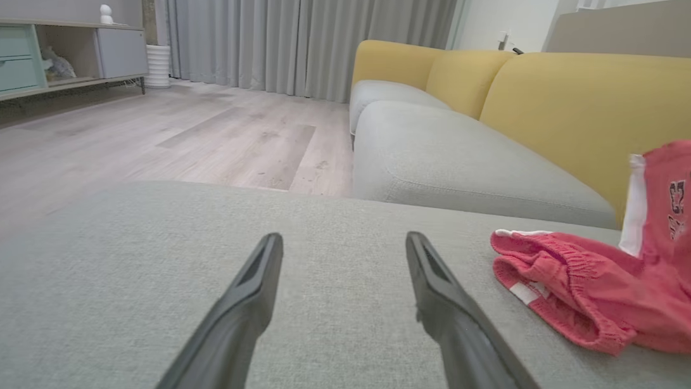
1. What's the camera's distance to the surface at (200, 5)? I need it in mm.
About 3212 millimeters from the camera.
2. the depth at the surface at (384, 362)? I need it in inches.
It's roughly 7.5 inches from the lens.
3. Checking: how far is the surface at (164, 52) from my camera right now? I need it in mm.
2735 millimeters.
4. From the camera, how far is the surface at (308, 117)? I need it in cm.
Somewhere near 259.1 centimeters.
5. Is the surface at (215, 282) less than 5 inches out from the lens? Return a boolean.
False
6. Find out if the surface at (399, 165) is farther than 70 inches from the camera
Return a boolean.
False
